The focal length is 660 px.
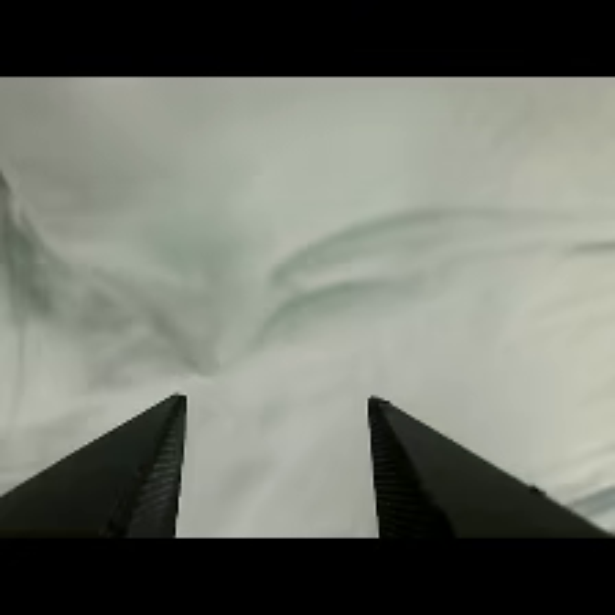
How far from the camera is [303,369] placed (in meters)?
0.239

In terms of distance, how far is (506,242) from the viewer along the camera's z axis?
240 mm

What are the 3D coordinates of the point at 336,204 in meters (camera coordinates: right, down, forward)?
(0.015, -0.034, 0.198)

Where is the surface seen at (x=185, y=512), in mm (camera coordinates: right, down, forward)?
(-40, 78, 264)

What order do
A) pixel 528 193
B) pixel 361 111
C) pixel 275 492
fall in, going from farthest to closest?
1. pixel 275 492
2. pixel 528 193
3. pixel 361 111

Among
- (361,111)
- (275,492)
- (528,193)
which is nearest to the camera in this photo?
(361,111)

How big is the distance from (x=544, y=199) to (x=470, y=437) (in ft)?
0.447

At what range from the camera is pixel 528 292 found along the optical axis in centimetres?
26.6

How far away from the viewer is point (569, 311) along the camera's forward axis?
0.949 ft

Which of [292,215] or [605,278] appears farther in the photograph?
[605,278]

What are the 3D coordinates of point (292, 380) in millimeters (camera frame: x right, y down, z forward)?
(2, 23, 240)

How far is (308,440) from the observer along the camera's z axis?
0.875 ft

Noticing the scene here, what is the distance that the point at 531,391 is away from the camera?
0.321m

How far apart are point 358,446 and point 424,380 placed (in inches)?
1.60

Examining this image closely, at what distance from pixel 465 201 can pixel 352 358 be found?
69 millimetres

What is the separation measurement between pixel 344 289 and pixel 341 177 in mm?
42

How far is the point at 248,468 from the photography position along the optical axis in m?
0.262

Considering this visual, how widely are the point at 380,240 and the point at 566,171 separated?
0.074 meters

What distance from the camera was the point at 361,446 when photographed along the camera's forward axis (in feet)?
0.935

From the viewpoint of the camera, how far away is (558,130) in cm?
21.4

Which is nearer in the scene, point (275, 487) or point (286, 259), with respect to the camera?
point (286, 259)

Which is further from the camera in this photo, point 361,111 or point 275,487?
point 275,487
